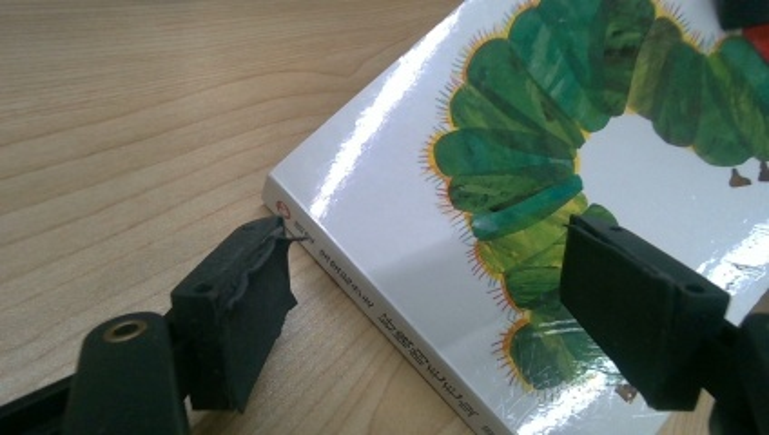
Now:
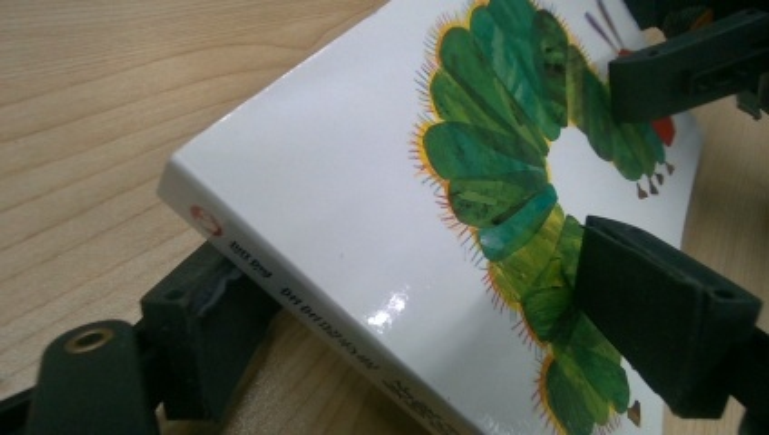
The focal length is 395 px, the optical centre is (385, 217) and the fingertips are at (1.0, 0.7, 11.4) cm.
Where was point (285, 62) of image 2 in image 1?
[330, 88]
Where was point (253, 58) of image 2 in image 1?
[302, 84]
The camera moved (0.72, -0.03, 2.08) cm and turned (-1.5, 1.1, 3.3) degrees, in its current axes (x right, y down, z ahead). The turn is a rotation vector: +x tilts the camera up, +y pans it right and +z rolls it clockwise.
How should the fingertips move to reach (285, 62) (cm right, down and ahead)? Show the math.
In image 1: (330, 88)
Lens distortion: small
With the camera's turn undone = (330, 88) rotated by (1.5, -1.1, -3.3) degrees = (314, 80)
Disparity in x = 314 - 285 = 29 px
Pixels from centre = 314 - 385 = -71 px
Depth = (focal length * move right - pixels from centre * move ahead) / disparity = (395 * 0.72 - (-71) * 2.08) / 29 = (284.4 - (-147.68)) / 29 = 432.08 / 29 = 14.9 cm
Right of the camera = (x - centre x) * depth / focal length = (285 - 385) * 14.9 / 395 = -3.8 cm
Down from the camera = (y - centre y) * depth / focal length = (62 - 217) * 14.9 / 395 = -5.8 cm
From the fingertips = (right, down, depth) - fingertips = (-3.8, -5.8, 14.9) - (1.0, 0.7, 11.4) = (-4.8, -6.5, 3.5) cm
Between the fingers? no
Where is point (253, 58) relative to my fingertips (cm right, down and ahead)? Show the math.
In image 1: (302, 84)
Lens distortion: small
With the camera's turn undone = (302, 84) rotated by (1.5, -1.1, -3.3) degrees = (285, 77)
Disparity in x = 285 - 253 = 32 px
Pixels from centre = 285 - 385 = -100 px
Depth = (focal length * move right - pixels from centre * move ahead) / disparity = (395 * 0.72 - (-100) * 2.08) / 32 = (284.4 - (-208)) / 32 = 492.4 / 32 = 15.4 cm
Right of the camera = (x - centre x) * depth / focal length = (253 - 385) * 15.4 / 395 = -5.1 cm
Down from the camera = (y - centre y) * depth / focal length = (58 - 217) * 15.4 / 395 = -6.2 cm
From the fingertips = (right, down, depth) - fingertips = (-5.1, -6.2, 15.4) - (1.0, 0.7, 11.4) = (-6.1, -6.9, 4.0) cm
Between the fingers? no
